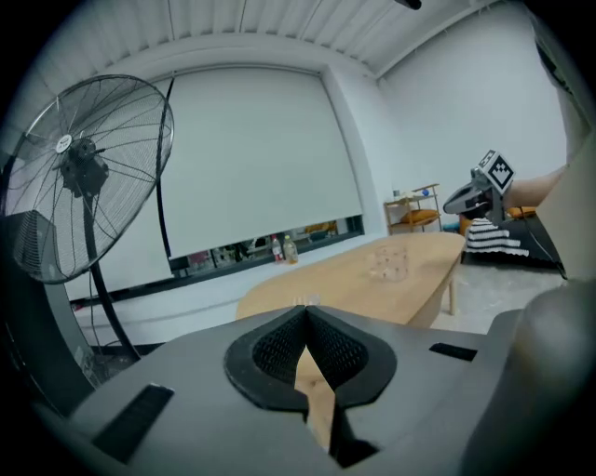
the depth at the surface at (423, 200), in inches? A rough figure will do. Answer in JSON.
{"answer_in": 55}

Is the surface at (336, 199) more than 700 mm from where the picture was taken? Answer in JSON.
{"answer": true}

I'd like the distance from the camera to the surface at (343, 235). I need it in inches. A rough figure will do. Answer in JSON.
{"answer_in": 57}

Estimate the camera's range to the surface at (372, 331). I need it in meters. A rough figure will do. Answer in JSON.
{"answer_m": 0.07}

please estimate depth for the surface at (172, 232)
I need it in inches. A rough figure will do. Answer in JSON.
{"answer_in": 31}

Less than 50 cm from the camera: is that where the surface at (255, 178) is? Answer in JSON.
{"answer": false}

